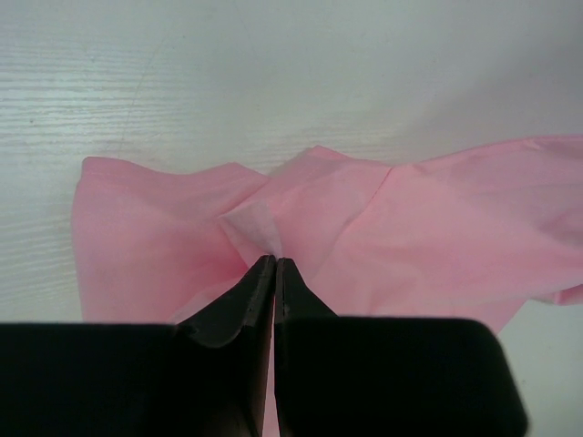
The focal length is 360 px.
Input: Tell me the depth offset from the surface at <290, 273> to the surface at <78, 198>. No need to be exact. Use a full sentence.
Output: The additional distance from the camera to the surface at <78, 198>, beyond the surface at <290, 273>, is 74 millimetres.
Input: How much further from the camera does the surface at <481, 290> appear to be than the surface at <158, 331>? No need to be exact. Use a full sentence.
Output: The extra depth of the surface at <481, 290> over the surface at <158, 331> is 218 millimetres.
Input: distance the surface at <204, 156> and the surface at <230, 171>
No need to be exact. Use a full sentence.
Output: Measured point to point, the surface at <204, 156> and the surface at <230, 171> are 18 millimetres apart.
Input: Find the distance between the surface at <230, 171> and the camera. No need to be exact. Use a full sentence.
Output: Relative to the camera, the surface at <230, 171> sits at a depth of 226 millimetres.
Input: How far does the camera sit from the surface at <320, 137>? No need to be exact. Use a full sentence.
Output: The image puts the surface at <320, 137> at a depth of 246 millimetres.
